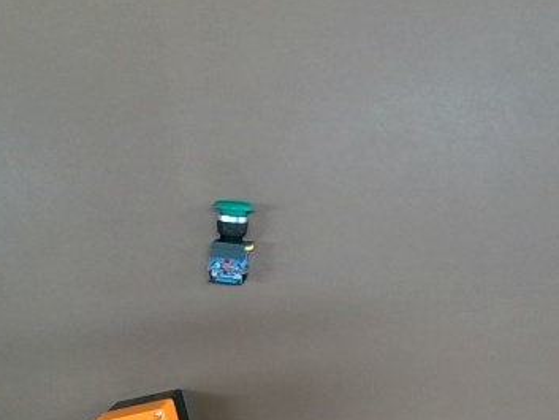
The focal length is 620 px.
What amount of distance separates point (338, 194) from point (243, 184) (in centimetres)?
9.3

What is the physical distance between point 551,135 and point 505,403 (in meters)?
0.270

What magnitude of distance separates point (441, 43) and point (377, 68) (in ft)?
0.210

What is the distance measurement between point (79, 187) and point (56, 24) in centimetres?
15.6

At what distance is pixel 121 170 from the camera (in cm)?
62.7

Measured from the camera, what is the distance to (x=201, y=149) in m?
0.617

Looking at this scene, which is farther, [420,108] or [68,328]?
[68,328]

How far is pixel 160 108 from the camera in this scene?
2.036 ft

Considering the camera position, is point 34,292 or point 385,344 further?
point 34,292

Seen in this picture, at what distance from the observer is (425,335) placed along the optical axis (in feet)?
1.953

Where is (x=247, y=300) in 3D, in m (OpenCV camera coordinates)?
(-0.031, 0.091, 0.615)

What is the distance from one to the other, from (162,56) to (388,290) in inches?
12.42

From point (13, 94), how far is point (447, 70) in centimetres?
42.1

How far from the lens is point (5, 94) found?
638 millimetres

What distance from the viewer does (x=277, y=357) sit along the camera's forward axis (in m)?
0.613

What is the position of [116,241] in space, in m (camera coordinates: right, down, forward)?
(-0.161, 0.033, 0.629)

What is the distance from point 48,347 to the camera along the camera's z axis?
640 mm

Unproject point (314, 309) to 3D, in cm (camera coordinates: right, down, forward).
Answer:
(3.5, 10.0, 60.8)

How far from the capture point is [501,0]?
0.579 m

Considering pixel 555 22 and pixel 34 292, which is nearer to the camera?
pixel 555 22

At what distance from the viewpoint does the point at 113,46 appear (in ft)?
2.048
